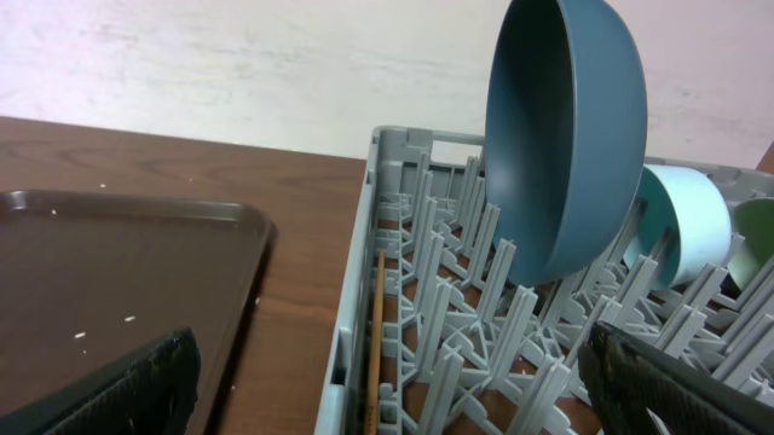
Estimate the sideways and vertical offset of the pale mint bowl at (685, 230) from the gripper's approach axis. 24.2 cm to the right / 6.9 cm down.
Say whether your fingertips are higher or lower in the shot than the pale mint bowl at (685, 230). Lower.
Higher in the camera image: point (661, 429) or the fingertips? The fingertips.
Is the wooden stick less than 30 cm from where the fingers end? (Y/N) Y.
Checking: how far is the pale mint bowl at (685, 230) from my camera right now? Around 31.3 cm.
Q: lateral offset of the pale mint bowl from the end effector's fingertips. 24.2 cm to the right.
